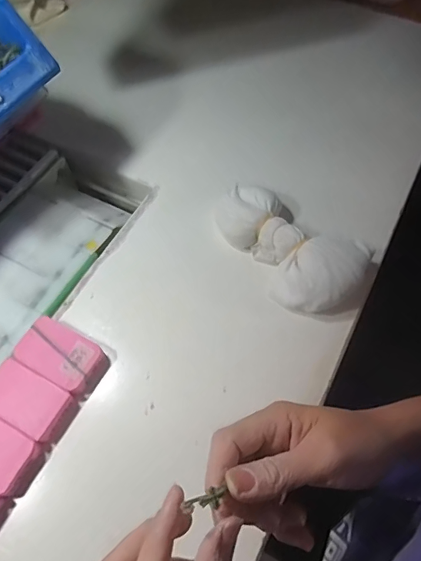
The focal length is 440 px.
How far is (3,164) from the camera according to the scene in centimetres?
52.3

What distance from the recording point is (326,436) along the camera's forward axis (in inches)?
9.72

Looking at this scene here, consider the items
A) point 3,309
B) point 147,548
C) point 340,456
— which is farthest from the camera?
point 3,309

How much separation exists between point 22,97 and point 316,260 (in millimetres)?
298

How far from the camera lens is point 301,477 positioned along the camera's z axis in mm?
242

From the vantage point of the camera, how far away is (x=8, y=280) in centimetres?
44.0

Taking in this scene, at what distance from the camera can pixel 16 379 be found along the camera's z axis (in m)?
0.38

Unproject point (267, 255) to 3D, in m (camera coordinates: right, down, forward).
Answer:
(0.058, -0.025, 0.447)

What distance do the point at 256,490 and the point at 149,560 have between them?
0.06 metres

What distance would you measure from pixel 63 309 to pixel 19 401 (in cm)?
9.9

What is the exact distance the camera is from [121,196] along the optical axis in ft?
1.72

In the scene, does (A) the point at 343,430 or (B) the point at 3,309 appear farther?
(B) the point at 3,309

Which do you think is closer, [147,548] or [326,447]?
[147,548]

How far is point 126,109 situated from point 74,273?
0.26 m

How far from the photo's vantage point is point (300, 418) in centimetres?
26.4

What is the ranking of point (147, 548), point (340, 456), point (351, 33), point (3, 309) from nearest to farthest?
point (147, 548)
point (340, 456)
point (3, 309)
point (351, 33)

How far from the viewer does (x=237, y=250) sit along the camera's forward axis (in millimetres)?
460

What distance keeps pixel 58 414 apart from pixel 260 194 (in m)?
0.28

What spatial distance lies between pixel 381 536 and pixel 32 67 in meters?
0.48

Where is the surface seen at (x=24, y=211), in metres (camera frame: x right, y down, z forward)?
(-0.205, -0.076, 0.485)

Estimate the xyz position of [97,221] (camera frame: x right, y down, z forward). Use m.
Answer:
(-0.124, -0.065, 0.481)

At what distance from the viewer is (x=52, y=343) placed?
1.299ft

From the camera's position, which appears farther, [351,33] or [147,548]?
[351,33]
